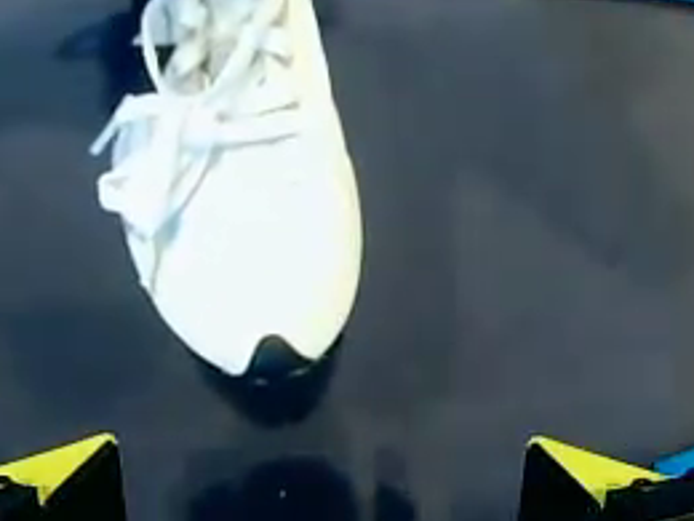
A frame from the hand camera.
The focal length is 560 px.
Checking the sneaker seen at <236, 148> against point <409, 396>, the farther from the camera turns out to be point <409, 396>.
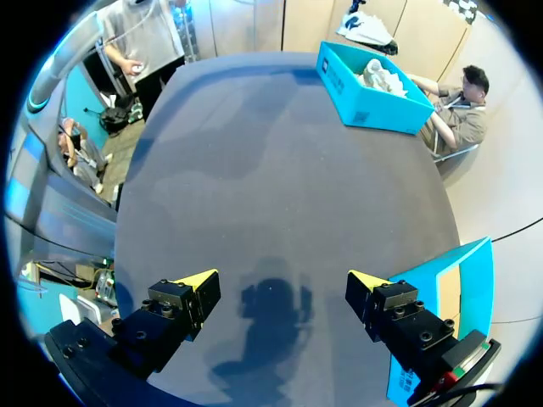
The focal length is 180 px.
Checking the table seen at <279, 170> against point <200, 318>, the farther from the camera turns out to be the table seen at <279, 170>.
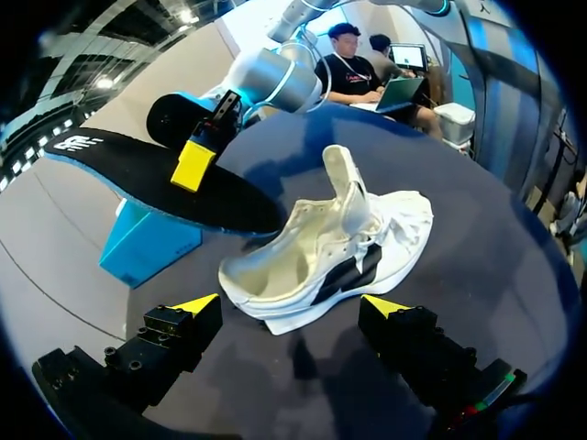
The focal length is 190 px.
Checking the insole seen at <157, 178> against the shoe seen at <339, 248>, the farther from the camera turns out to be the shoe.
